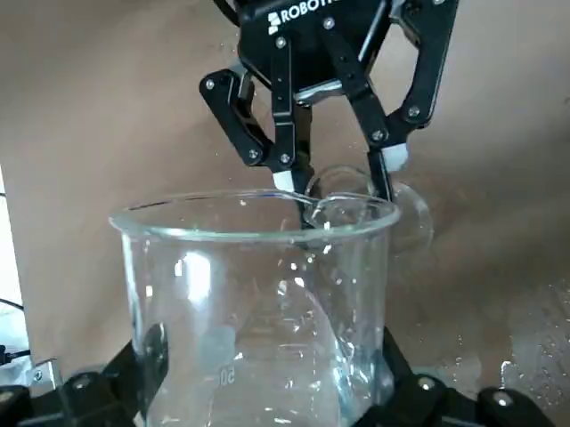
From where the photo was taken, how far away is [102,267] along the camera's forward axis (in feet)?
1.362

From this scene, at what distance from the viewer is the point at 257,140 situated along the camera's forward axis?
0.592ft

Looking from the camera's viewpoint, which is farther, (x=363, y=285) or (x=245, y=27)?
(x=363, y=285)

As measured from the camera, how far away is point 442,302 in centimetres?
30.1

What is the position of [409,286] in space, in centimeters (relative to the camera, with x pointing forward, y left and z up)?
(31.1, -11.1, -6.2)

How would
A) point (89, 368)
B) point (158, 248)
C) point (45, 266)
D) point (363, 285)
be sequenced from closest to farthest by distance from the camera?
point (158, 248)
point (363, 285)
point (89, 368)
point (45, 266)

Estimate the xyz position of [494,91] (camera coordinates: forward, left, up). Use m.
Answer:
(0.316, -0.192, 0.118)

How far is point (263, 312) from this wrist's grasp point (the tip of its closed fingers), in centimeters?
1.7

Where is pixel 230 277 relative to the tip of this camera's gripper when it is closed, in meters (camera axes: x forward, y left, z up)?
(0.006, 0.018, 0.023)

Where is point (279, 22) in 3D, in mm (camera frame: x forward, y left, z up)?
(164, 4, 94)

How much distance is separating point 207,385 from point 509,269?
0.263m

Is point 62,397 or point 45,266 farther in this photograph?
point 45,266

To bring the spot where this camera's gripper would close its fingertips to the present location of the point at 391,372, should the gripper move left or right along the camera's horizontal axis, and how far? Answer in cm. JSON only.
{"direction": "right", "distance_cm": 4.1}

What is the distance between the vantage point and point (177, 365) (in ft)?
0.498

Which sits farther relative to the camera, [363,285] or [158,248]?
[363,285]

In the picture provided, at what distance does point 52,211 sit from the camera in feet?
1.489

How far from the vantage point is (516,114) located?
1.009ft

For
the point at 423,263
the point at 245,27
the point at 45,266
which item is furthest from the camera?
the point at 45,266

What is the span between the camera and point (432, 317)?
30.1 cm

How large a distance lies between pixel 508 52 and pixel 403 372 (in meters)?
0.339

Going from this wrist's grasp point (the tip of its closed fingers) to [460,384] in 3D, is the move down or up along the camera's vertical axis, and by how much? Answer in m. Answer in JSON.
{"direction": "down", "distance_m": 0.089}

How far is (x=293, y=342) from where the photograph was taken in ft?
0.582

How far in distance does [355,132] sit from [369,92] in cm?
20.3

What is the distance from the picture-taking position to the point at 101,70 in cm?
47.0

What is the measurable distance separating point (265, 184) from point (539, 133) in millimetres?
256

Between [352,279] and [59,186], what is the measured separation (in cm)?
43.2

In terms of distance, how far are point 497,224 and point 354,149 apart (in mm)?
146
